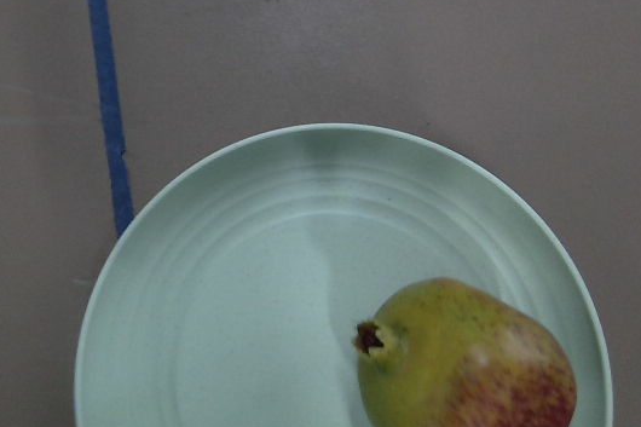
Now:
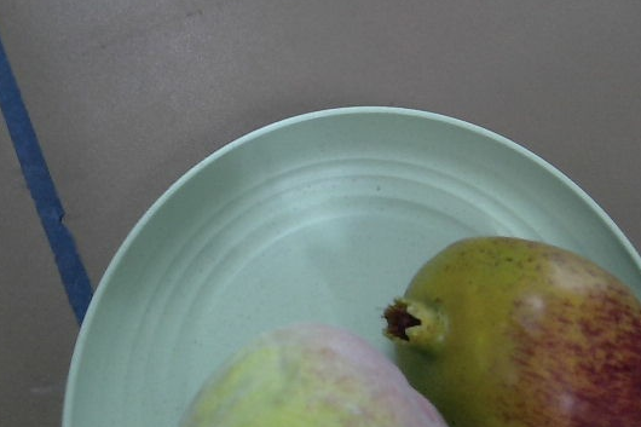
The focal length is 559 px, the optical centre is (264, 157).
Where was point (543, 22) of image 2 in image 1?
[606, 77]
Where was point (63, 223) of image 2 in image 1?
[123, 157]
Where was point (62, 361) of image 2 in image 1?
[100, 265]
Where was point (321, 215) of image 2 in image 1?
[331, 208]
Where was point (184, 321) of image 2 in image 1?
[196, 263]
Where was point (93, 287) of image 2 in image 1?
[135, 215]
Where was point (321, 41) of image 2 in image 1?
[379, 49]
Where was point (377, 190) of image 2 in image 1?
[387, 200]
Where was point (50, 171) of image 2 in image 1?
[121, 112]
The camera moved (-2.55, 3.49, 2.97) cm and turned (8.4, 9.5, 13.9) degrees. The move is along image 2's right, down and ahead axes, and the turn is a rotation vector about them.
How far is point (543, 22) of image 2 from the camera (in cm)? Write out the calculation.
In image 1: (606, 77)
Lens distortion: small
With the camera's turn undone = (606, 77) rotated by (-8.4, -9.5, -13.9) degrees = (469, 100)
Parallax in y = 100 - 22 = 78 px
Pixels from centre = 100 - 157 = -57 px
Depth = (focal length · move down - pixels from centre · move ahead) / parallax = (559 · 3.49 - (-57) · 2.97) / 78 = (1950.91 - (-169.29)) / 78 = 2120.2 / 78 = 27.2 cm
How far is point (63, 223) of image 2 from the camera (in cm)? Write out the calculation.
In image 1: (123, 157)
Lens distortion: small
With the camera's turn undone = (123, 157) rotated by (-8.4, -9.5, -13.9) degrees = (32, 290)
Parallax in y = 290 - 223 = 67 px
Pixels from centre = 290 - 157 = 133 px
Depth = (focal length · move down - pixels from centre · move ahead) / parallax = (559 · 3.49 - 133 · 2.97) / 67 = (1950.91 - 395.01) / 67 = 1555.9 / 67 = 23.2 cm
